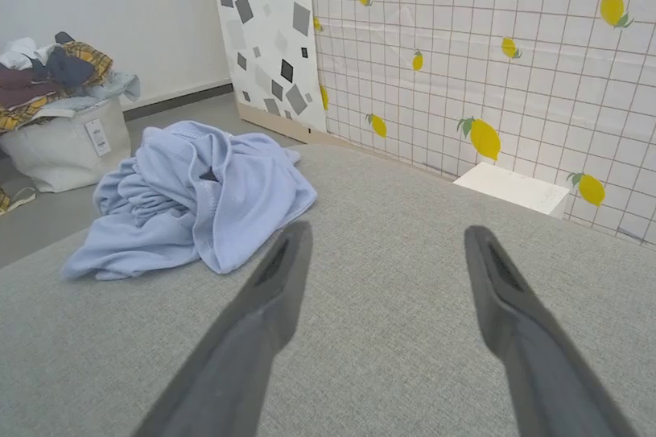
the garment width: 8.7 in
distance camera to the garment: 12.4 in
